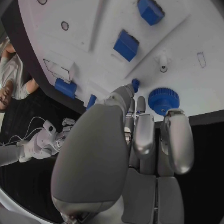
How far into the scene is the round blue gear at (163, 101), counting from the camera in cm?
Estimated at 11.9 cm.
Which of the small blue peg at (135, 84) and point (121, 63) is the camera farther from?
It's the small blue peg at (135, 84).
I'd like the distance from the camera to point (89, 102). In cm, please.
Maybe 19.6 cm.
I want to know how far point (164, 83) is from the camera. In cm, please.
Maybe 10.8 cm.
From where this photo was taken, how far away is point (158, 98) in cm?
Around 12.6 cm.
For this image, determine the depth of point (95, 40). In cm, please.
It's about 9.5 cm away.
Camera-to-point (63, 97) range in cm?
Close to 37.1 cm.
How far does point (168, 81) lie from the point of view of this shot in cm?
Roughly 10.3 cm.
